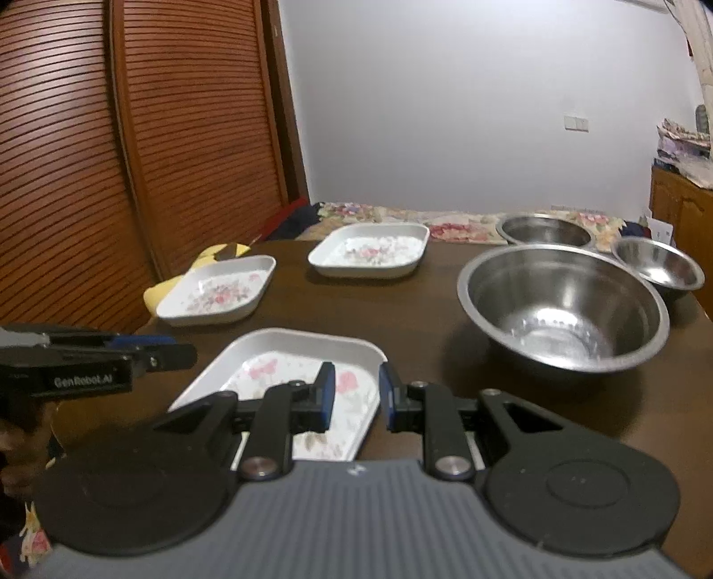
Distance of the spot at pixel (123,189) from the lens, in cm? 71.6 centimeters
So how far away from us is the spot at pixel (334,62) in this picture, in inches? 75.2 inches
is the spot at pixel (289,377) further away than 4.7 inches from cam Yes
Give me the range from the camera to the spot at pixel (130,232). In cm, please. 76.3 centimeters
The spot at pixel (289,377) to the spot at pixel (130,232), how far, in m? 0.816 meters
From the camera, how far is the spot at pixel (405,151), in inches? 82.2 inches
